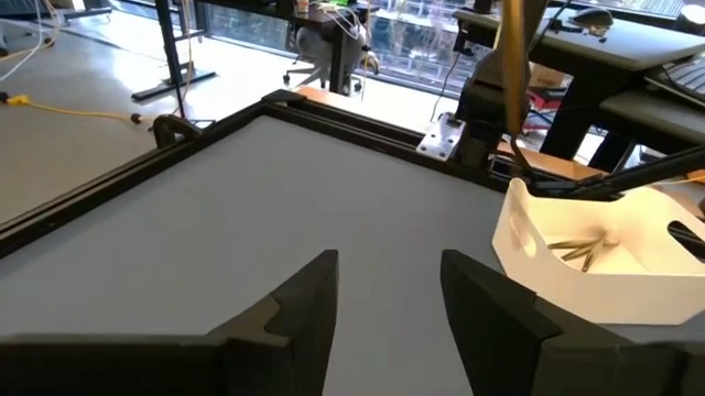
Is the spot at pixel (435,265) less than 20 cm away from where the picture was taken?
nope

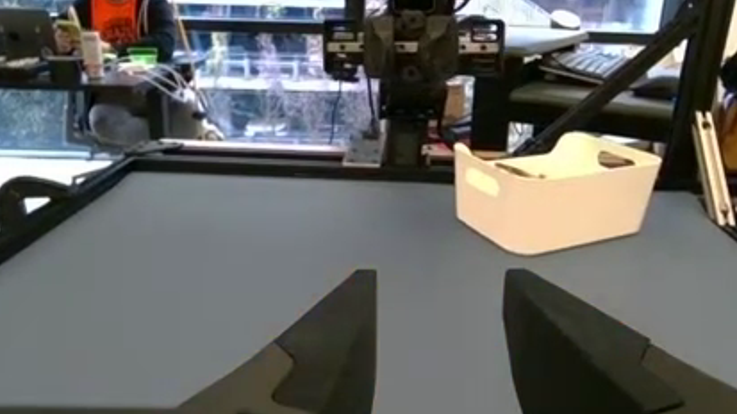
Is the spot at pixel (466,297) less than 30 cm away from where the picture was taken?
nope

